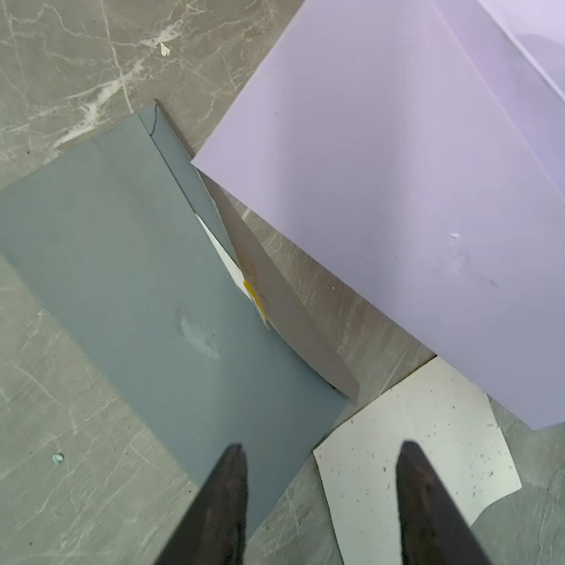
Starting at the camera, which would the arm touch after the longer straight move, the lavender envelope at (521, 142) or the grey envelope at (132, 257)?
the grey envelope
In the OpenGL convention, where the camera looks down the negative z axis, which object has a z value nearer to zero, the grey envelope at (132, 257) or the lavender envelope at (521, 142)?
the lavender envelope
Would a rightward swipe starting at the grey envelope at (132, 257), as seen by the camera, head toward the lavender envelope at (521, 142)?
yes
To retreat from the lavender envelope at (521, 142), should a gripper at the image's centre head right or left in the picture?
left
